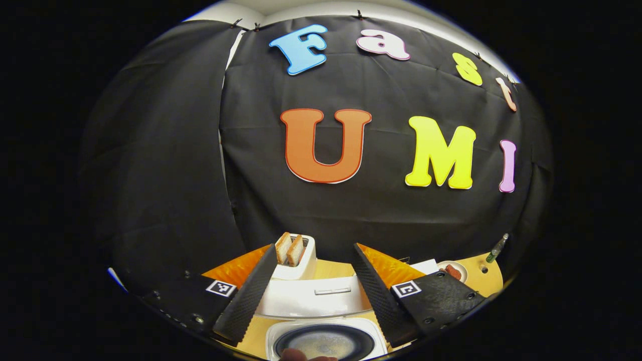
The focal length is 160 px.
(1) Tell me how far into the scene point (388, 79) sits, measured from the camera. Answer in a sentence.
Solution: The z-distance from the camera to point (388, 79) is 41.6 cm.
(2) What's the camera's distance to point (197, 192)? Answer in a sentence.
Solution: From the viewpoint of this photo, point (197, 192) is 45.2 cm away.
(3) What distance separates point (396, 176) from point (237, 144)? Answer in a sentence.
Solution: A string stretched from point (396, 176) to point (237, 144) would measure 59.0 cm.
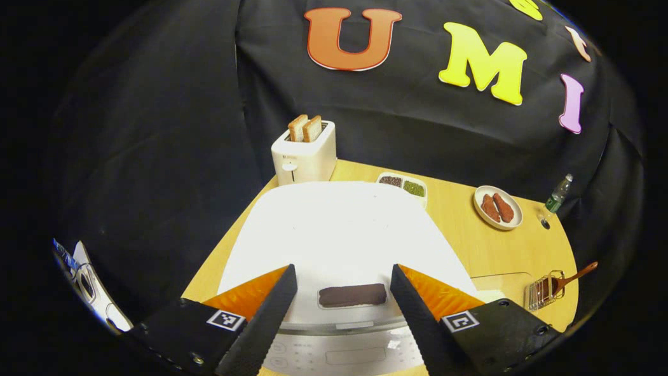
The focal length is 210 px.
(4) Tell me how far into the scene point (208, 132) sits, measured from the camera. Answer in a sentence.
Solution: The z-distance from the camera to point (208, 132) is 56.8 cm.
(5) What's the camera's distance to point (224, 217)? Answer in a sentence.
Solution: From the viewpoint of this photo, point (224, 217) is 76.2 cm away.
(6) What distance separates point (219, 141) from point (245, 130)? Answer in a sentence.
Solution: A string stretched from point (219, 141) to point (245, 130) would measure 11.1 cm.
